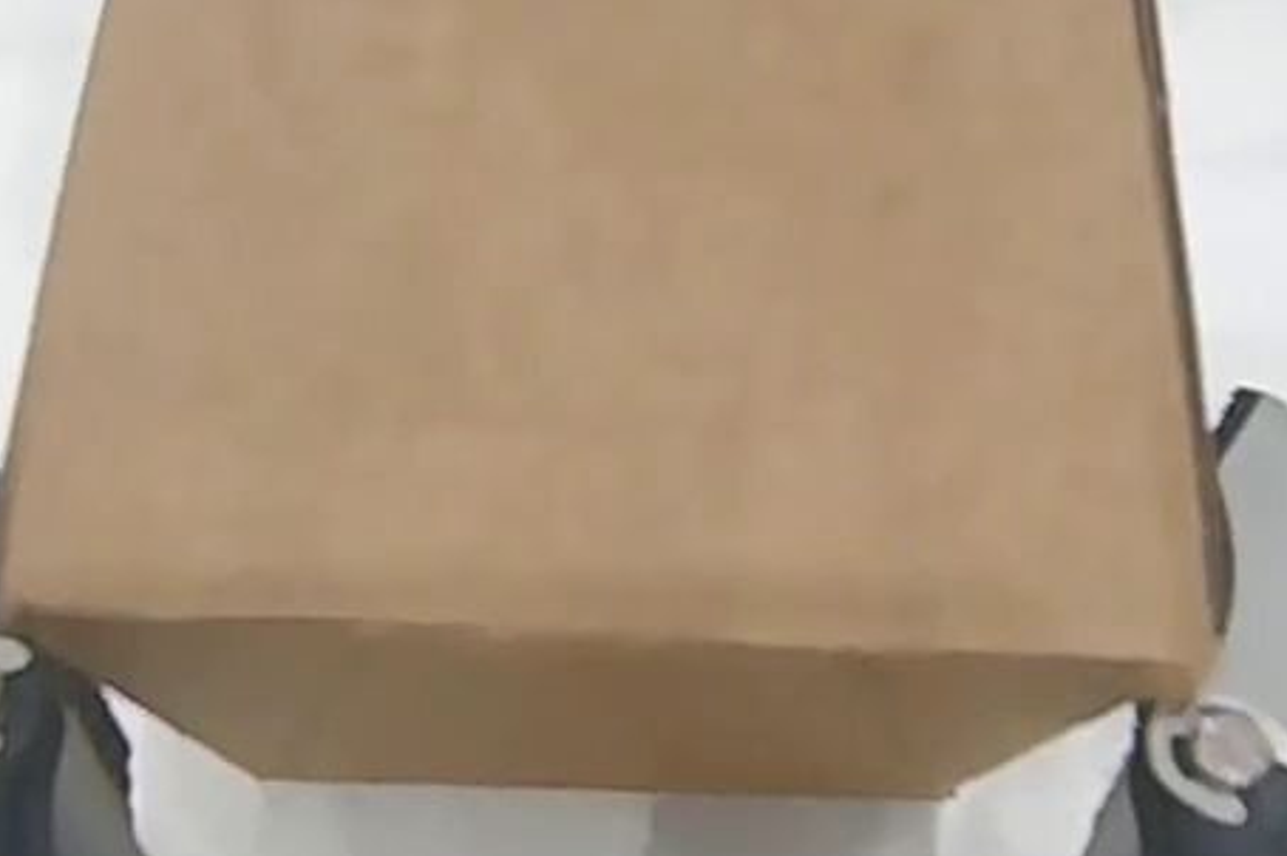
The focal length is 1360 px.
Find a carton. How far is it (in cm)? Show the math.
Position in the image: (619, 188)
Edge pixels: (58, 201), (1180, 232)
Size in pixels = √((1180 − 58)² + (232 − 201)²) = 1122 px
True size ≈ 8.0 cm
Depth = focal length × true size ÷ size in pixels = 1360 × 8.0 ÷ 1122 = 9.7 cm
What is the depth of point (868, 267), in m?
0.092
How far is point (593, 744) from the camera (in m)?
0.122
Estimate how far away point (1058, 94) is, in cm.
10.1
